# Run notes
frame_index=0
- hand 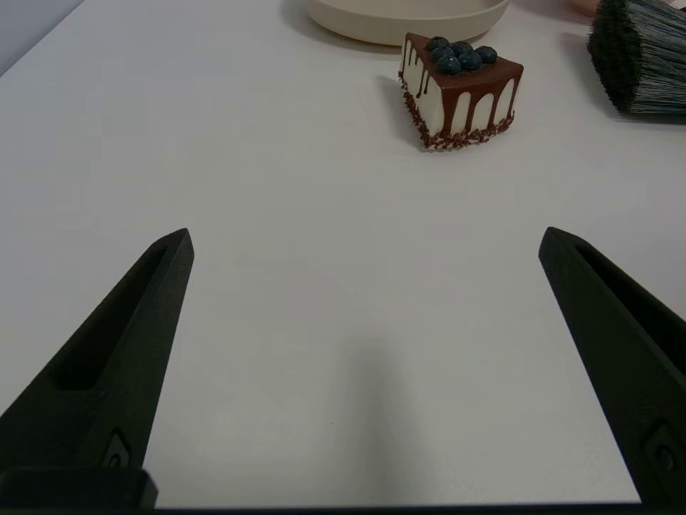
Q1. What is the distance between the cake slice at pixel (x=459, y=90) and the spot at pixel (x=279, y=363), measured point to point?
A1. Approximately 0.193 m.

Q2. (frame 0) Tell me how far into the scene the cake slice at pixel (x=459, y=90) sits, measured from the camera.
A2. Approximately 0.278 m.

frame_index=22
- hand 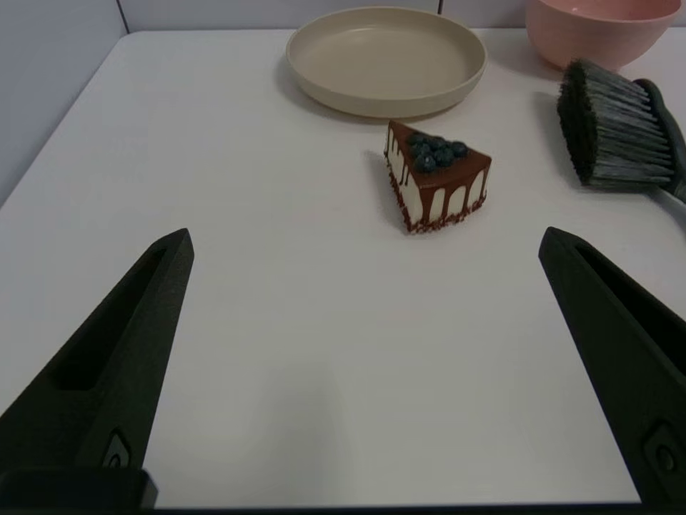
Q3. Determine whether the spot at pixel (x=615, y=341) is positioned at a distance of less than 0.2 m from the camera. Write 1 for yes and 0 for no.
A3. 1

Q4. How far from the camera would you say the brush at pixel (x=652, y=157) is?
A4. Approximately 0.361 m.

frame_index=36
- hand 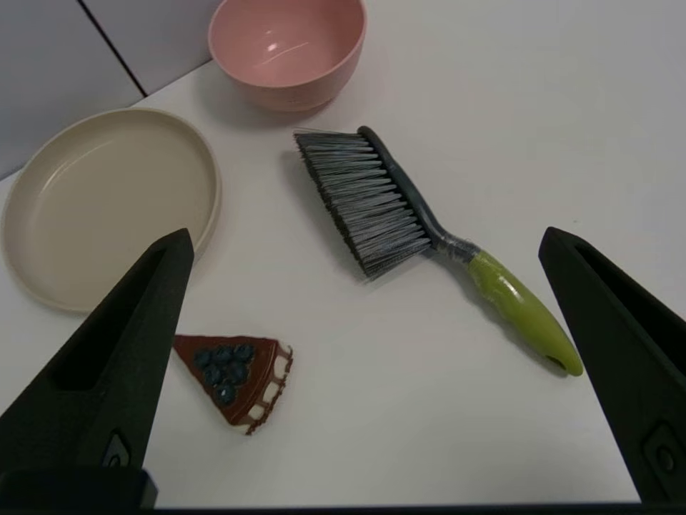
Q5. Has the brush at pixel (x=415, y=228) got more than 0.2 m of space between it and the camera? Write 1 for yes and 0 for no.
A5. 1

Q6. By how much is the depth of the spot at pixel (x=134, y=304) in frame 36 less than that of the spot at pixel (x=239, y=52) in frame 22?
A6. 0.467 m.

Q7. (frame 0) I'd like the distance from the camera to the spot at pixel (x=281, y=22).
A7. Approximately 0.462 m.

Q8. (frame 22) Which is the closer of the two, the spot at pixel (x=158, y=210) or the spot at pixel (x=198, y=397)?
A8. The spot at pixel (x=198, y=397).

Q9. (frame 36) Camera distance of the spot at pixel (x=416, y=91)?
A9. Approximately 0.478 m.

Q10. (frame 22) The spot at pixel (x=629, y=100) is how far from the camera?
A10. Approximately 0.385 m.

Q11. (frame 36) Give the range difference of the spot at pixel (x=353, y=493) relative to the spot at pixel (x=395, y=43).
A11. Approximately -0.169 m.

